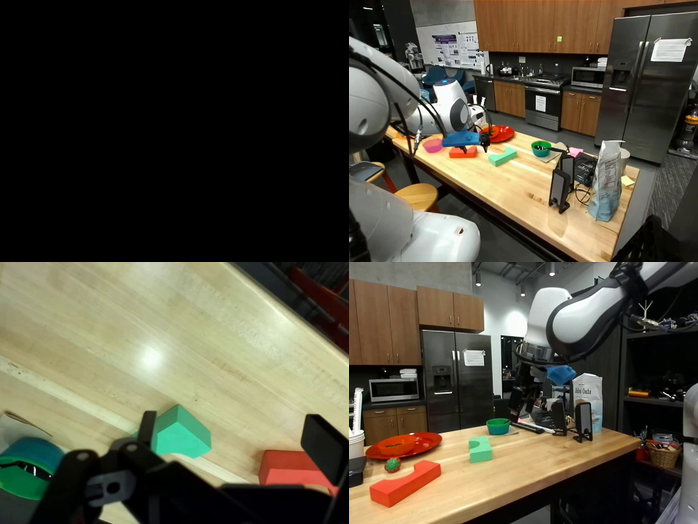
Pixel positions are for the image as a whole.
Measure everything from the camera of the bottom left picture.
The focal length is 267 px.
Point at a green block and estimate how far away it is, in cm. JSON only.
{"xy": [183, 440], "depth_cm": 37.5}
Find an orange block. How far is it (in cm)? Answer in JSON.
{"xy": [289, 473], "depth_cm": 40.2}
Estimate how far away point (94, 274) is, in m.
0.284
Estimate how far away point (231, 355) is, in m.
0.331
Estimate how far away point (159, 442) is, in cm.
37.8
